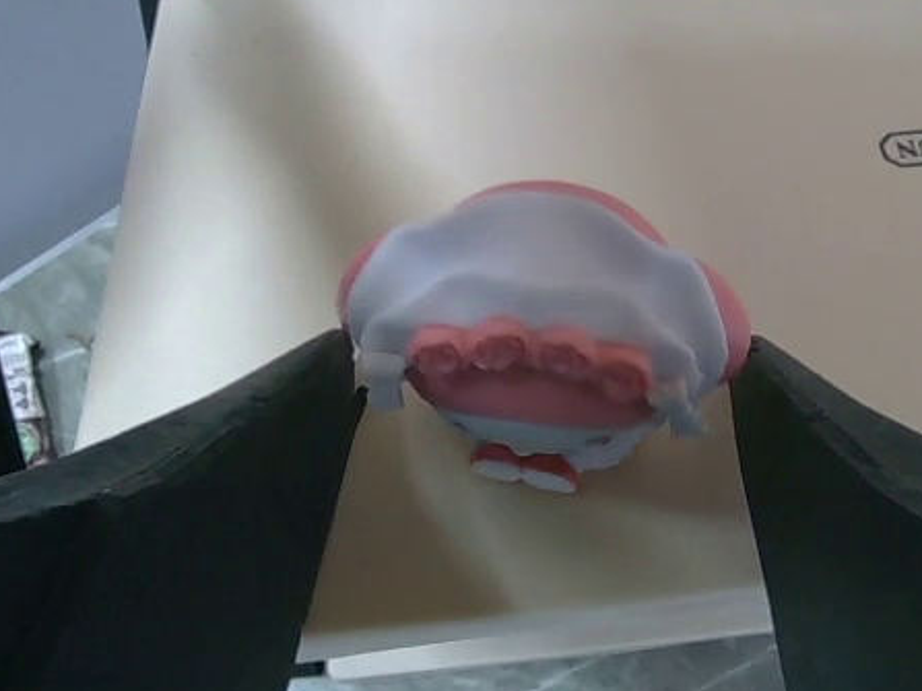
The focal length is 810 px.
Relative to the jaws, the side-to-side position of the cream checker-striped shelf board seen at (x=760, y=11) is 2.1 inches right.
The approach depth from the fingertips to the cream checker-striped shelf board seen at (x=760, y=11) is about 3.8 inches.
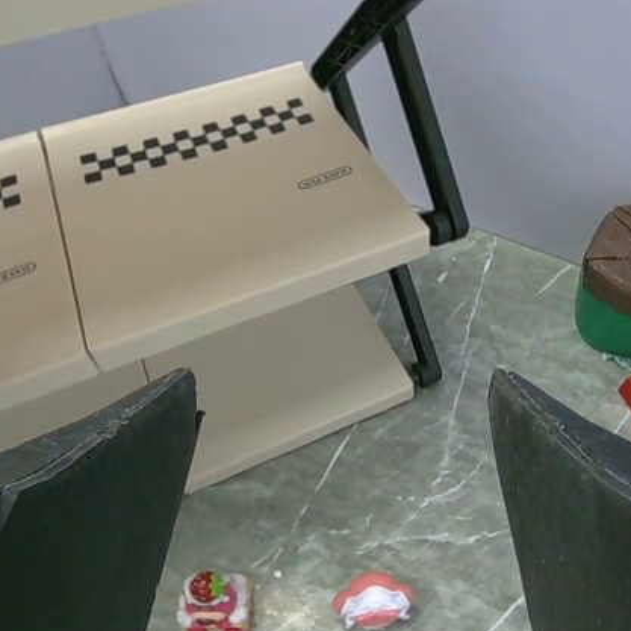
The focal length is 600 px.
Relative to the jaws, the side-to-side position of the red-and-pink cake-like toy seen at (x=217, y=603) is 3.9 inches left.
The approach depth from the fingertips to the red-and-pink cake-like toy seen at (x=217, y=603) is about 1.1 inches.
